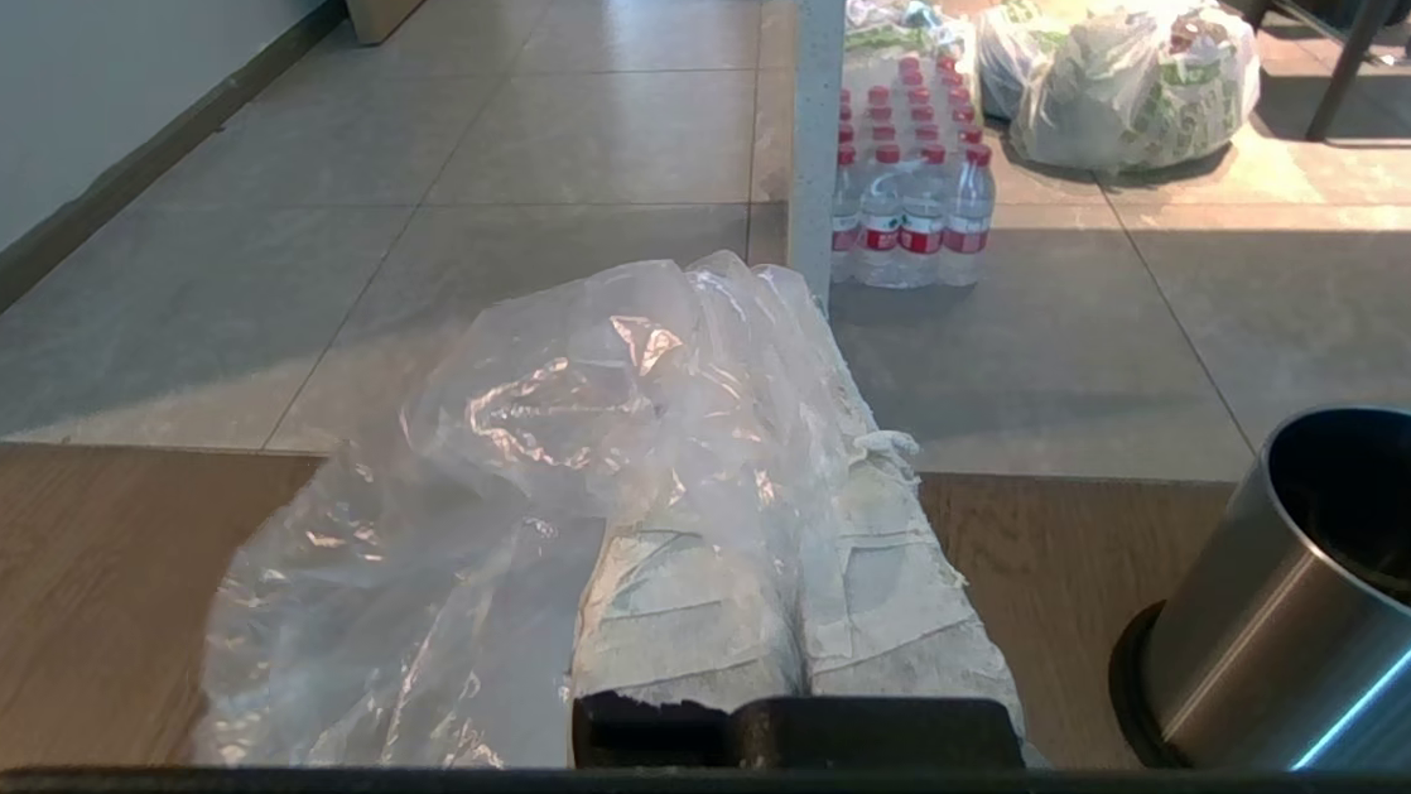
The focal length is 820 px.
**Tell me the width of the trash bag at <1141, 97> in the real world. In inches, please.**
10.5 inches

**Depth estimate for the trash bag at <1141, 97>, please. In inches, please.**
It's roughly 53.2 inches from the lens.

